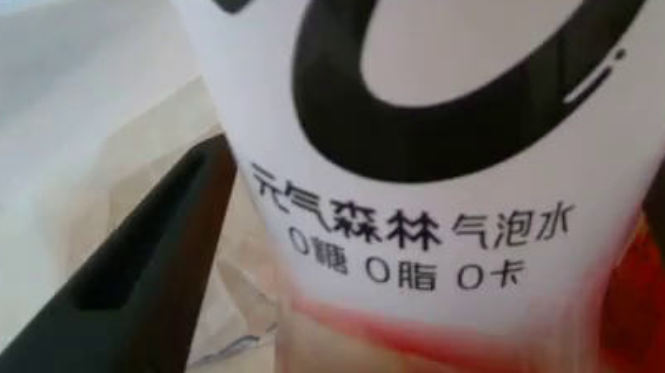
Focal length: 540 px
Question: Looking from the camera, how much further away is the spot at pixel column 147, row 131 than the spot at pixel column 10, row 322?
Answer: approximately 0.040 metres

Question: Quick check: how far is the spot at pixel column 10, row 322 from the spot at pixel column 210, row 129?
Answer: approximately 0.089 metres

Question: From the camera, how far is the spot at pixel column 155, row 119?
Answer: approximately 0.194 metres

Question: Distance between the spot at pixel column 155, row 119 and the spot at pixel column 139, row 32 please
Answer: approximately 0.033 metres

Question: Depth-wise, the spot at pixel column 616, row 327 or the spot at pixel column 210, row 129: which comes first?
Answer: the spot at pixel column 616, row 327

Question: How long would a straight line from the spot at pixel column 147, row 131 to the spot at pixel column 101, row 20 be?
Answer: approximately 0.043 metres

Question: What's the camera's distance to the spot at pixel column 101, row 20?
Answer: approximately 0.163 metres

